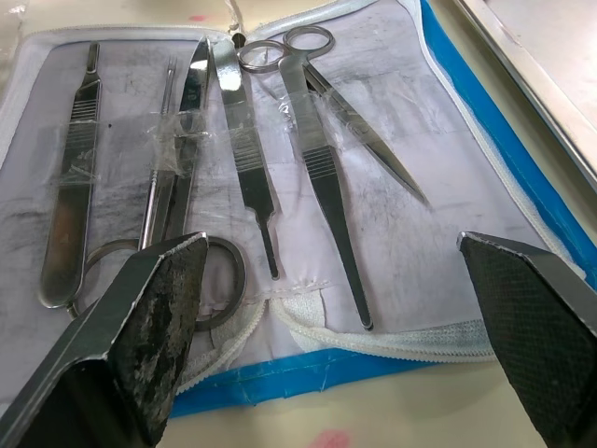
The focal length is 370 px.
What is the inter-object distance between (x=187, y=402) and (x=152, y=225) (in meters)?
0.050

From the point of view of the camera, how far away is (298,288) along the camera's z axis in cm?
9.6

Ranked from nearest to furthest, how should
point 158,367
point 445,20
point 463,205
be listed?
point 158,367 < point 463,205 < point 445,20

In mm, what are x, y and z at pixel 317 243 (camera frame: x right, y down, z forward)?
(5, 6, 103)

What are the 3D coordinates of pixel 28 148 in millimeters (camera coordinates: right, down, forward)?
(-94, -25, 126)

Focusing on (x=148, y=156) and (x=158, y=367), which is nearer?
(x=158, y=367)

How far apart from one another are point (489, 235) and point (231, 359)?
0.232 ft

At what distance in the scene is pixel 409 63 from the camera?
0.476 feet

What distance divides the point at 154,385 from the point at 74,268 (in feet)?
0.161

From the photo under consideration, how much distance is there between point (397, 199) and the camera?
0.359 ft

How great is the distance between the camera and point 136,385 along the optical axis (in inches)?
2.40

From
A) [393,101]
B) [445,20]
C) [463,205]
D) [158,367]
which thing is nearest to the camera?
[158,367]

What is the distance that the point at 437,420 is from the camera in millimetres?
79

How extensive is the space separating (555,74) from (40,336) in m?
0.194

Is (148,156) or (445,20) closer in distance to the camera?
(148,156)

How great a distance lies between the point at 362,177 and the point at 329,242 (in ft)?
0.080

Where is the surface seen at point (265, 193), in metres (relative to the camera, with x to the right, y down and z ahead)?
(-0.010, -0.008, 0.112)

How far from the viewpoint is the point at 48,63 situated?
15.8 centimetres

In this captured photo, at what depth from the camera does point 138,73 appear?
0.491 ft

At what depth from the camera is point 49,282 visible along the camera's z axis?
0.096 m

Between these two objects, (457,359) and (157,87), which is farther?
(157,87)

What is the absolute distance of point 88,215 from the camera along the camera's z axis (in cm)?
10.9

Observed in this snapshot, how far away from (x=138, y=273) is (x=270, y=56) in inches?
4.56
